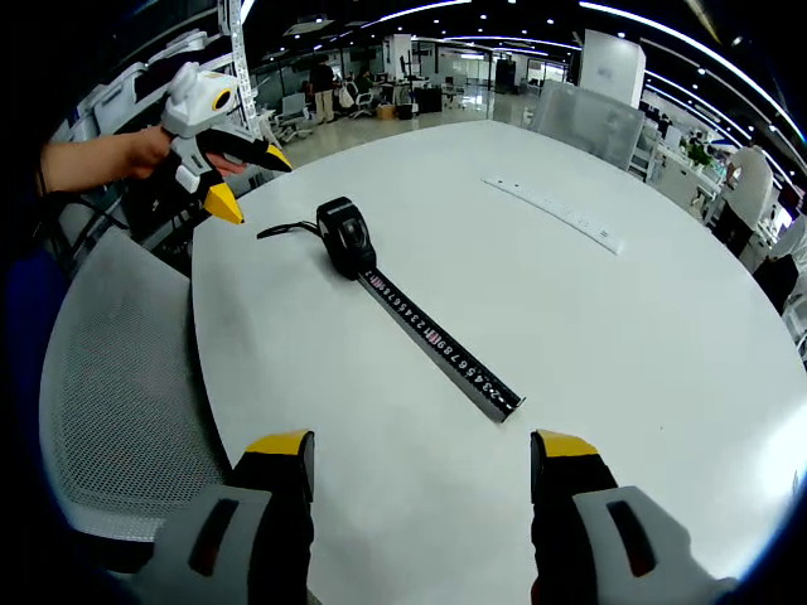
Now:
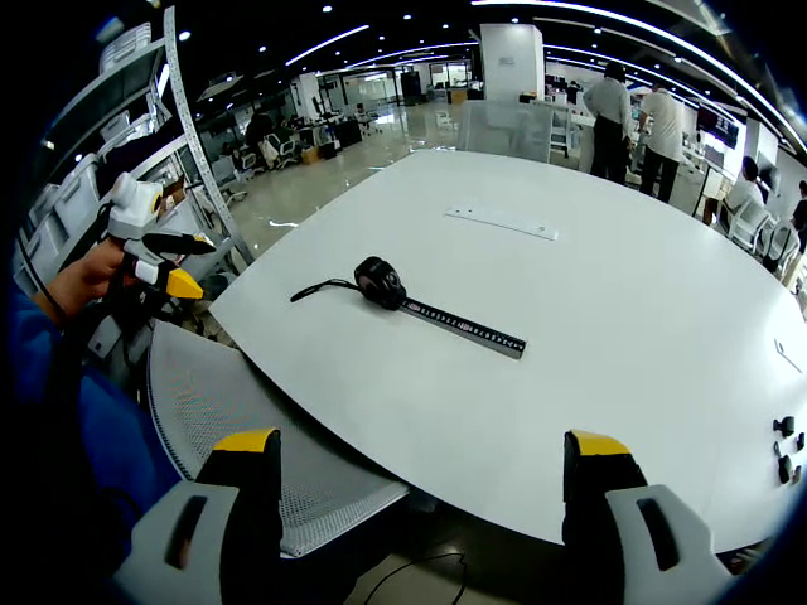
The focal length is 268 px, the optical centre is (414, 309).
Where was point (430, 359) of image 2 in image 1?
[360, 369]
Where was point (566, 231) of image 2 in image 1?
[634, 251]
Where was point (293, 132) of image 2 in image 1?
[373, 86]
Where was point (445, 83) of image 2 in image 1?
[540, 81]
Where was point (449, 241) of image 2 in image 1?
[474, 212]
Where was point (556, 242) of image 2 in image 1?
[618, 257]
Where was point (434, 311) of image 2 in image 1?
[399, 298]
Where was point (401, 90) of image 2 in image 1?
[495, 75]
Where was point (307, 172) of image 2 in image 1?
[378, 126]
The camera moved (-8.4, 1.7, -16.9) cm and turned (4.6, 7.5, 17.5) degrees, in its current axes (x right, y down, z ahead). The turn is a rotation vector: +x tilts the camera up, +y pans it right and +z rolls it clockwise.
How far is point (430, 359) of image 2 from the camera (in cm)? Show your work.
In image 1: (360, 369)
Lens distortion: small
With the camera's turn undone = (360, 369) rotated by (-4.6, -7.5, -17.5) degrees = (346, 414)
Shift in x = 346 − 430 = -84 px
Pixels from centre = 346 − 414 = -68 px
Depth = (focal length × move right − pixels from centre × move ahead) / shift = (268 × (-8.4) − (-68) × (-16.9)) / (-84) = (-2251.2 − 1149.2) / (-84) = -3400.4 / (-84) = 40.5 cm
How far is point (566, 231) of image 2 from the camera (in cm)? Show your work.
In image 1: (634, 251)
Lens distortion: too large to triangulate
Depth ≈ 57.5 cm
